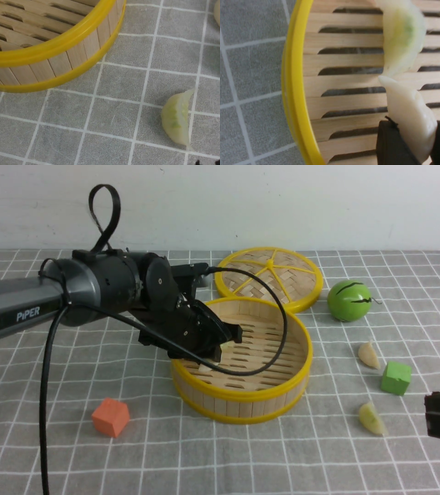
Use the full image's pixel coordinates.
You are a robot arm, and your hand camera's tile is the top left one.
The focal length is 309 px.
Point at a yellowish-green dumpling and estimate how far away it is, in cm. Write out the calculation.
Position in the image: (177, 119)
Edge pixels: (177, 143), (177, 93)
Apparent size = 143 - 93 = 50 px
Actual size ≈ 4.7 cm
Distance = focal length · actual size / apparent size = 309 · 4.7 / 50 = 29.0 cm
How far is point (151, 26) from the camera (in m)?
0.344
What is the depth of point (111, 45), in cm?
33.8
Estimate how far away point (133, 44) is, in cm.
33.8
